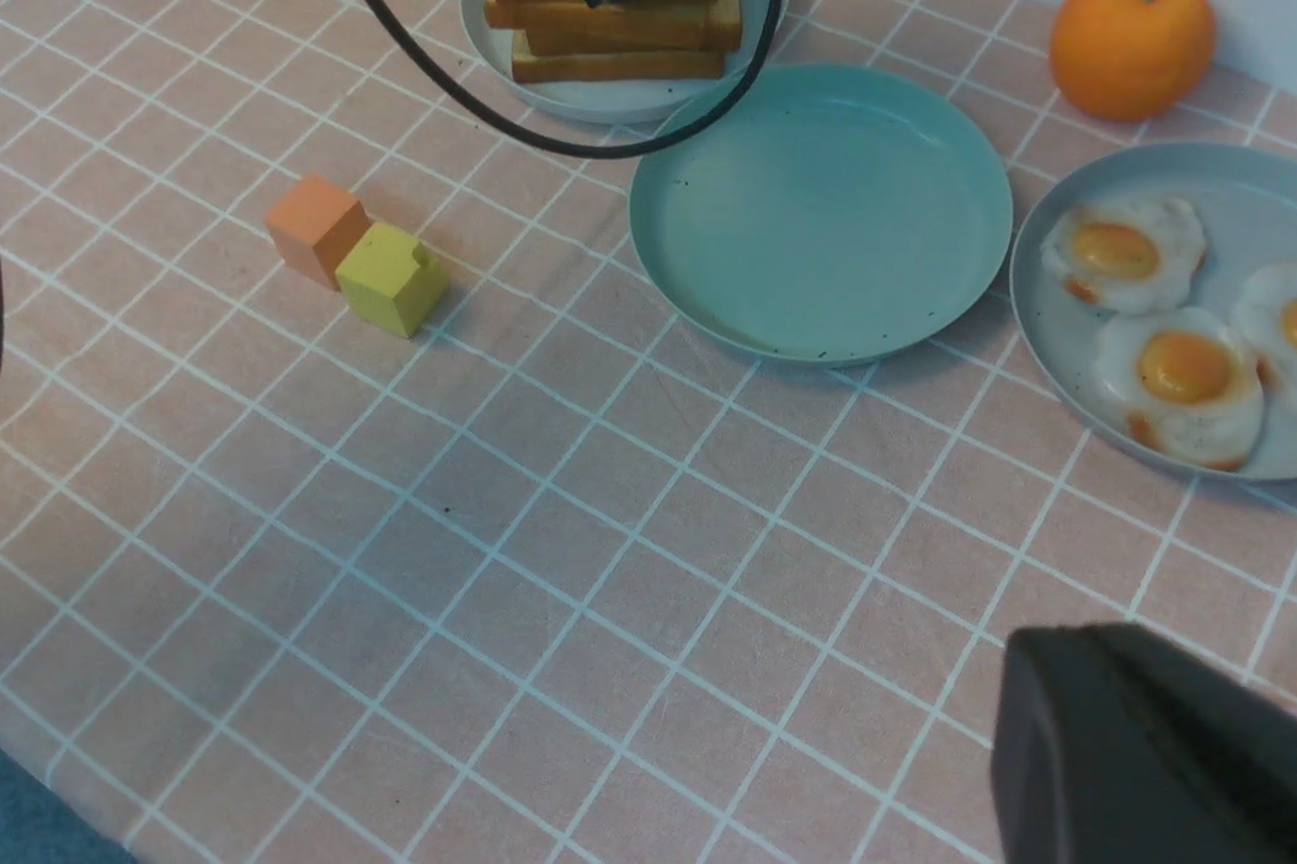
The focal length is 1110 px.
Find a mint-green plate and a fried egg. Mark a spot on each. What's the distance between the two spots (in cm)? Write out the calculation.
Mint-green plate: at (825, 213), depth ≈ 57.3 cm
Fried egg: at (1126, 244), depth ≈ 53.9 cm
Difference in the image plane ≈ 14.0 cm
Depth difference = 57.3 - 53.9 = 3.4 cm
Distance = √(difference in the image plane² + depth difference²) = √(14.0² + 3.4²) = 14.4 cm
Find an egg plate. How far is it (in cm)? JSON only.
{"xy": [1279, 213], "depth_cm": 55.4}
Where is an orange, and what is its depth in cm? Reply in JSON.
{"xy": [1136, 22], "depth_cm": 55.3}
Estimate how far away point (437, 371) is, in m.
0.54
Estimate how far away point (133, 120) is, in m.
0.64
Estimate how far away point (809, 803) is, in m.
0.43
